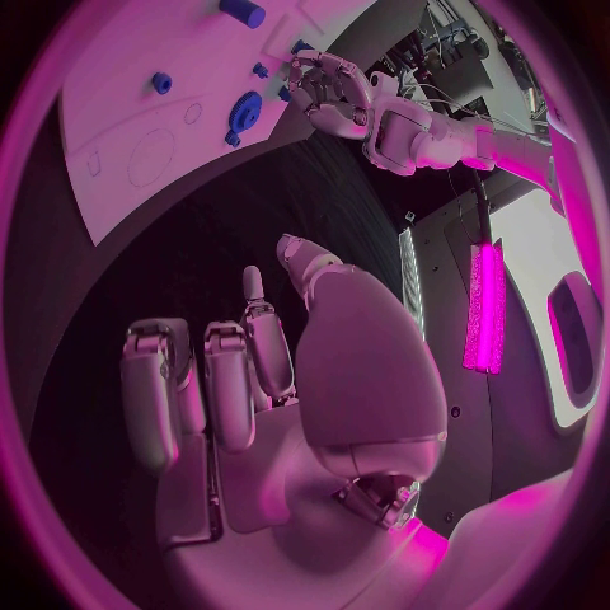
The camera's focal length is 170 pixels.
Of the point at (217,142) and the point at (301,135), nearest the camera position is the point at (217,142).
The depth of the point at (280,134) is 384 millimetres.
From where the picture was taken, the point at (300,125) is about 441 millimetres away.
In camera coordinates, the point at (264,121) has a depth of 264 millimetres.
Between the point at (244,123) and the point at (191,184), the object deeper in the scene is the point at (191,184).
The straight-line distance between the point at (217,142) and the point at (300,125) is 377 millimetres.
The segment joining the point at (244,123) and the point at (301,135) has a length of 463 millimetres.
